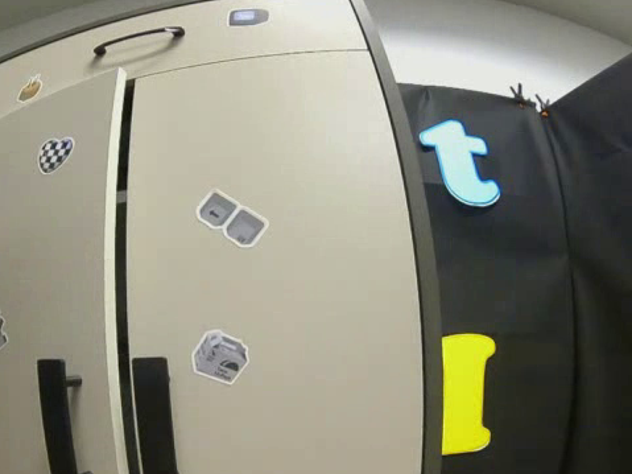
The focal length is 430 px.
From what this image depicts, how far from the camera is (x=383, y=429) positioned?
0.311m

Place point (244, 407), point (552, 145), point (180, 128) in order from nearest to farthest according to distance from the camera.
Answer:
point (244, 407) < point (180, 128) < point (552, 145)

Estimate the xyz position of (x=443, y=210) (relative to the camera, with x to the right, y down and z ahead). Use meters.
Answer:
(0.317, -0.083, 1.019)

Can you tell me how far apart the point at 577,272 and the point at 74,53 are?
119.3 centimetres

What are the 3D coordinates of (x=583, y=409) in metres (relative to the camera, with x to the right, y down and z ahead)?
(0.721, 0.442, 0.853)

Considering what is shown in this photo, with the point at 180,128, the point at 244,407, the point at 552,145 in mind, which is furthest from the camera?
the point at 552,145

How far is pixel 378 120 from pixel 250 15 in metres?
0.251

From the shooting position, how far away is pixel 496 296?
0.962 metres

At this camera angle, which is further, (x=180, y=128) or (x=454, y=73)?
(x=454, y=73)

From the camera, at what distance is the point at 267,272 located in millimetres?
339

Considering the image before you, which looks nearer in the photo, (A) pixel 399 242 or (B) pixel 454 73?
(A) pixel 399 242

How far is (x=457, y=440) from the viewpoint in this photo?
0.854 metres

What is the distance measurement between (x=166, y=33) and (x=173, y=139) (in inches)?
8.59

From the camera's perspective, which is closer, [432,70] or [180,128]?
[180,128]

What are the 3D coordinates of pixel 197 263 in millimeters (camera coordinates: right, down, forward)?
(-97, 23, 337)

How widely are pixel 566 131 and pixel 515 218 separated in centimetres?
38.5

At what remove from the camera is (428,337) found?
338 millimetres

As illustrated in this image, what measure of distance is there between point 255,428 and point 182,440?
0.063 meters

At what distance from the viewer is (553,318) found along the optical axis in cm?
95.4

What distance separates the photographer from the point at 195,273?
335 millimetres

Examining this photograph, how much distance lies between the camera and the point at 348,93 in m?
0.404

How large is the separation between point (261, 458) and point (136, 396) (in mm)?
119

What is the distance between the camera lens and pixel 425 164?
1.059m
